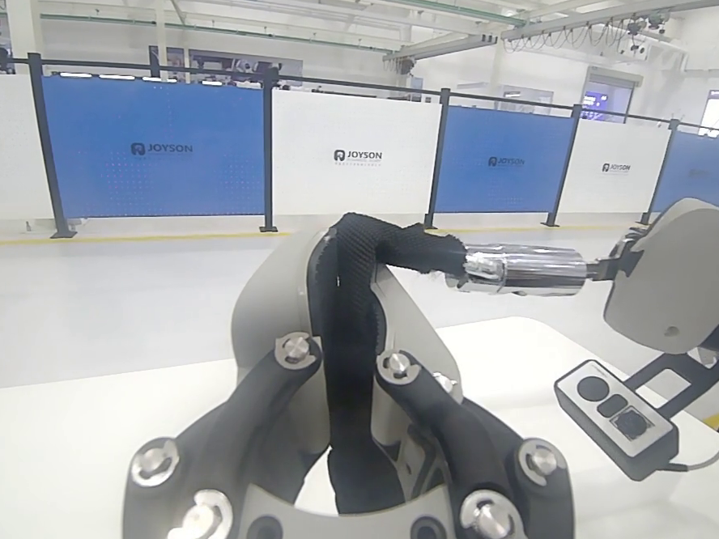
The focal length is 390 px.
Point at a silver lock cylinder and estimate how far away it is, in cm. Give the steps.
Pixel: (530, 269)
Endpoints: (521, 294), (524, 245)
Apparent span = sqrt((524 - 521)^2 + (294 - 245)^2) = 49 px
True span ≈ 1.8 cm
Depth = focal length * true span / apparent span = 390 * 1.8 / 49 = 14.3 cm
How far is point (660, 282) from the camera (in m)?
0.15
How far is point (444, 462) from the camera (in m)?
0.07
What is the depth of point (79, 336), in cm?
169.5
